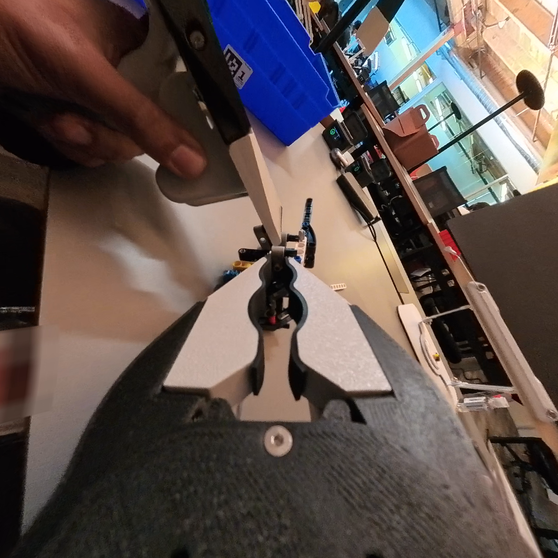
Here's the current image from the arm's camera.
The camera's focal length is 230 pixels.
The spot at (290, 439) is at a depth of 5.1 centimeters.
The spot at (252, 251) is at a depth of 17.0 centimeters.
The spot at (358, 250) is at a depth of 46.5 centimeters.
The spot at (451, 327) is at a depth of 207.5 centimeters.
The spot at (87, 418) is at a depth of 10.4 centimeters.
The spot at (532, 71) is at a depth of 415.2 centimeters.
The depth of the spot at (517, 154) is 486.1 centimeters.
